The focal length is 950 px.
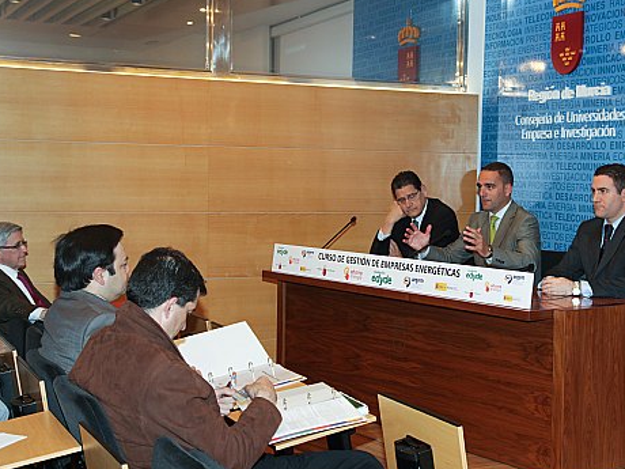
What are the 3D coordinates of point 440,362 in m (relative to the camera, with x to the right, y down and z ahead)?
(0.65, 0.65, 4.81)

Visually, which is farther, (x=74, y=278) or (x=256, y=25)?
(x=256, y=25)

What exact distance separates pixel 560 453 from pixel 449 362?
2.59ft

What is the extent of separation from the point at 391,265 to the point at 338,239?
2799 millimetres

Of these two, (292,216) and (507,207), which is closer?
(507,207)

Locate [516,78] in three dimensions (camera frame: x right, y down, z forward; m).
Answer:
(1.61, -1.23, 7.48)

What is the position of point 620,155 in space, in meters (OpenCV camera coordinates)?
(2.08, -0.53, 6.41)

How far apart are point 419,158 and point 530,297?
12.8 feet

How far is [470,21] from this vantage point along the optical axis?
8015mm

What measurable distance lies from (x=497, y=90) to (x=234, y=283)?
266 cm

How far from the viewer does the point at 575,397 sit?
13.7 ft

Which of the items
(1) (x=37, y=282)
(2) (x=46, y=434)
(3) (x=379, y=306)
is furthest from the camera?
(1) (x=37, y=282)

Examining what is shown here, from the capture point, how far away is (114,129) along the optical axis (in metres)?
6.93

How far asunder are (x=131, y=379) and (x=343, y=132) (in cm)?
496

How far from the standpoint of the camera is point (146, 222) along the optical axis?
7039 mm

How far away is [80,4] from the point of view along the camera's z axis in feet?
22.8

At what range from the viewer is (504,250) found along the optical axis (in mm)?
5642

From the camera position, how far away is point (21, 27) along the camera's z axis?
6.76 m

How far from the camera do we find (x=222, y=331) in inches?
159

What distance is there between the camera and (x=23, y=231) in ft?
22.1

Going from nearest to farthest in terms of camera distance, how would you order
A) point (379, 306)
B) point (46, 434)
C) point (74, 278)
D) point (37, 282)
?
1. point (46, 434)
2. point (74, 278)
3. point (379, 306)
4. point (37, 282)

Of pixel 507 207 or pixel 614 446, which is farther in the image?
pixel 507 207

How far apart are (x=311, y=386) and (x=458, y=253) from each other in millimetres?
2674
